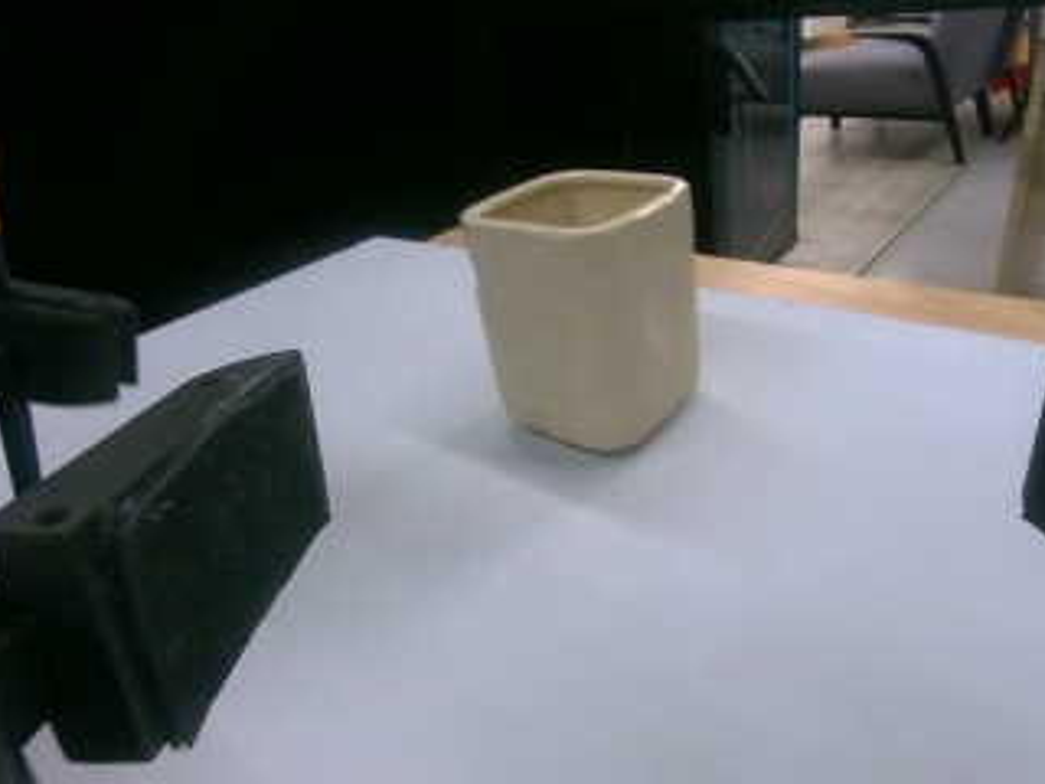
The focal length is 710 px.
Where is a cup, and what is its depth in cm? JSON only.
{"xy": [579, 240], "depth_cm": 26.6}
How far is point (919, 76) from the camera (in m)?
3.010
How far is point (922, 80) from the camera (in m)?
3.014
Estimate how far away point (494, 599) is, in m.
0.260
